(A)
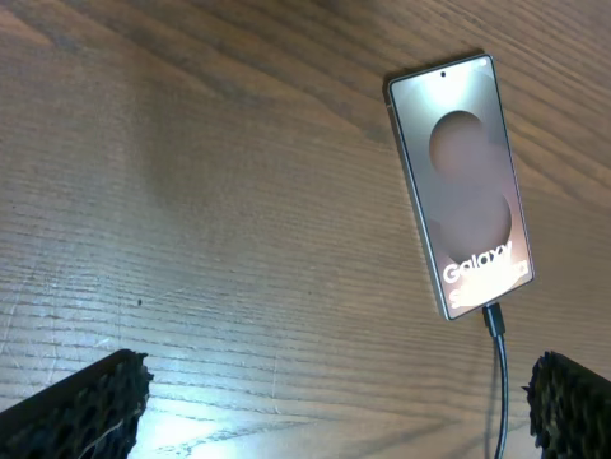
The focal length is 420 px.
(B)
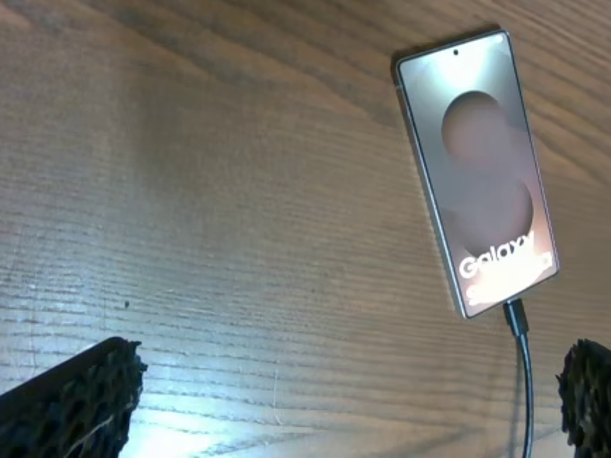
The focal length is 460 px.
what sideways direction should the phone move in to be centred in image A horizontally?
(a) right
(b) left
b

